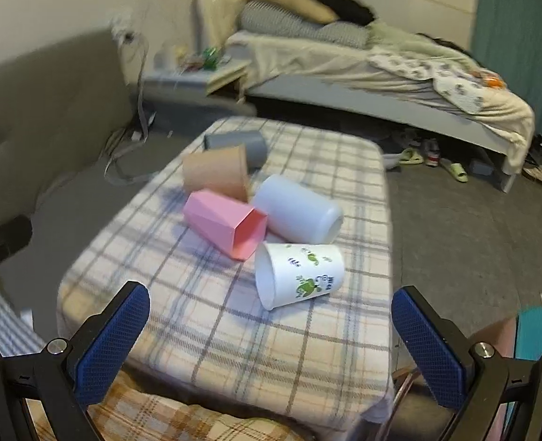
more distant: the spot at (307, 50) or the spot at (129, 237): The spot at (307, 50).
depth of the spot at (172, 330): 0.278m.
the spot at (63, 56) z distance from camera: 0.662m.
